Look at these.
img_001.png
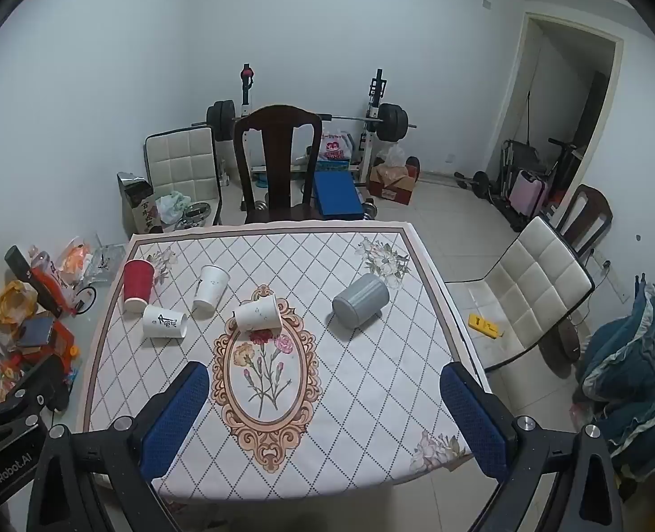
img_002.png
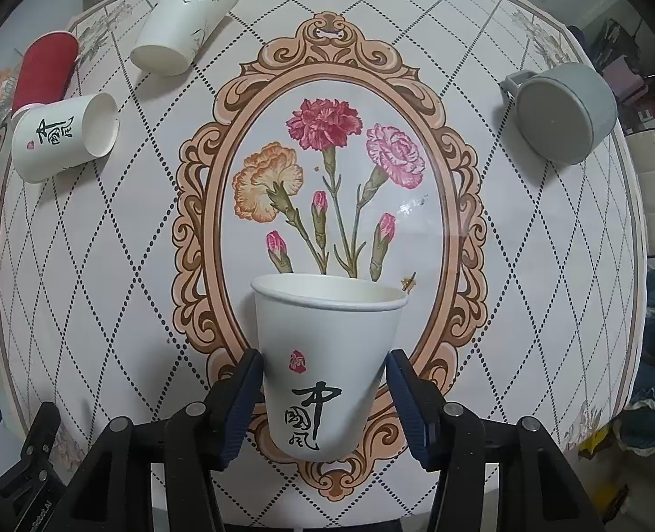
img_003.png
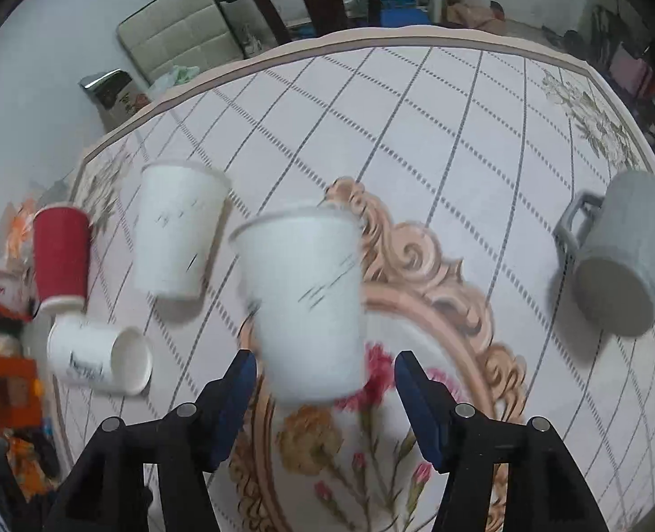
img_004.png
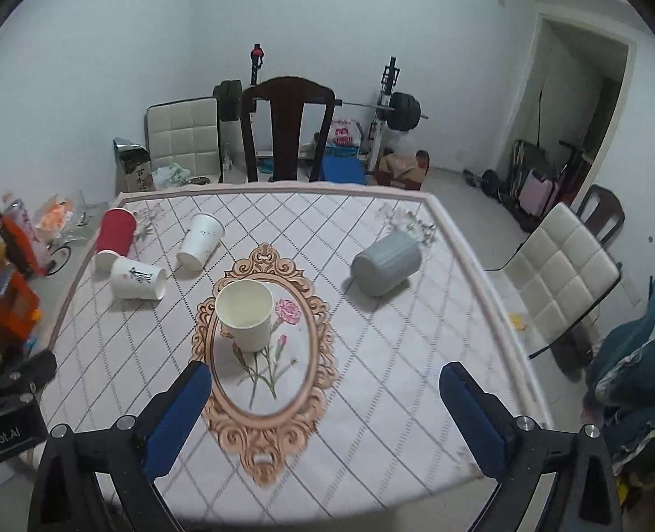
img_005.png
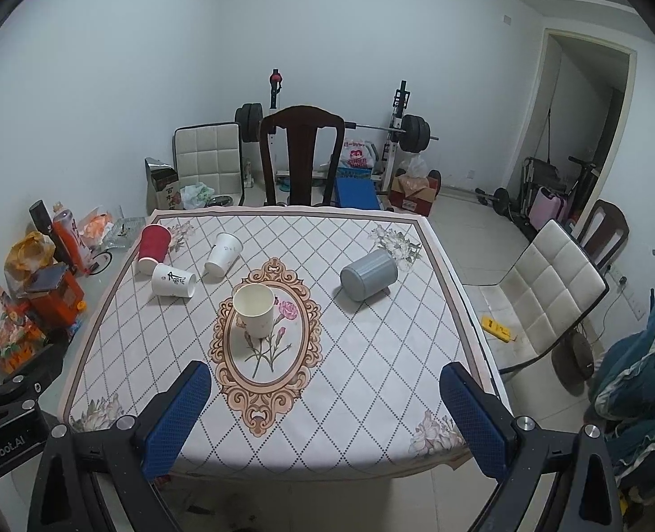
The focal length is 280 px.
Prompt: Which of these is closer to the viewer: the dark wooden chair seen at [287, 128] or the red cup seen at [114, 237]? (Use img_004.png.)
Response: the red cup

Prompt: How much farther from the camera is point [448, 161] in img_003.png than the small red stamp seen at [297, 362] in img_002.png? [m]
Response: 0.08 m

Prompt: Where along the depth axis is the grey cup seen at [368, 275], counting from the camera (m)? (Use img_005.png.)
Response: about 0.54 m

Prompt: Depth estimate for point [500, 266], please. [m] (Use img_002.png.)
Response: about 0.17 m

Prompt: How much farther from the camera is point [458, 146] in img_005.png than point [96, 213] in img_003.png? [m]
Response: 2.09 m

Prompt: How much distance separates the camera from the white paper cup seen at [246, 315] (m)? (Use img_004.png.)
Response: about 0.33 m

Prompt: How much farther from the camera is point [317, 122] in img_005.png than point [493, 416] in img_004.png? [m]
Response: 1.15 m

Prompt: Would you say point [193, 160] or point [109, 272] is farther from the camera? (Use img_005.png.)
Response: point [193, 160]

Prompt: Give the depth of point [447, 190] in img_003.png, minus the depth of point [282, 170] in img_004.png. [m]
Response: -1.05 m

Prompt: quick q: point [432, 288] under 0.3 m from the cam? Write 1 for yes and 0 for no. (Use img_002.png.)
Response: 1

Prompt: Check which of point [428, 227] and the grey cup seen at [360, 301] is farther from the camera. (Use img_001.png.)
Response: point [428, 227]

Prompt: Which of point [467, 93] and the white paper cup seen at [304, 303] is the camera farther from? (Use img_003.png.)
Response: point [467, 93]

